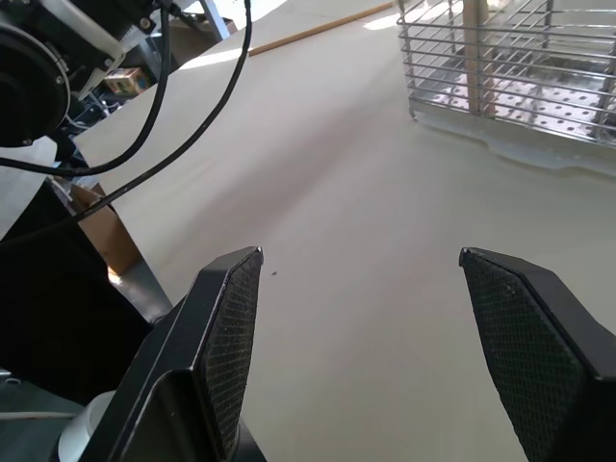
**Question:** Who is nearer to the camera, the surface at <364, 165> or the surface at <600, 336>?
[a] the surface at <600, 336>
[b] the surface at <364, 165>
**Answer:** a

**Question:** please estimate depth for the surface at <583, 188>
[a] 44.0 cm
[b] 23.2 cm
**Answer:** b

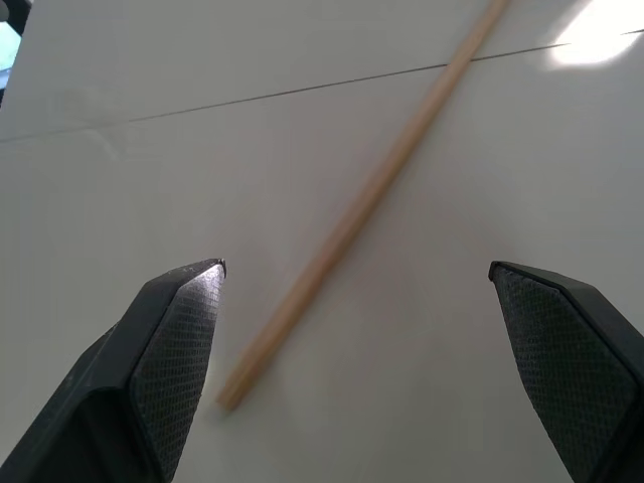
**Question:** Who is nearer to the camera, the stick at <372, 192> or the surface at <526, 360>?
[a] the surface at <526, 360>
[b] the stick at <372, 192>
**Answer:** a

**Question:** please estimate depth for the surface at <145, 427>
[a] 26.8 cm
[b] 12.8 cm
[c] 56.2 cm
[d] 6.1 cm
**Answer:** d

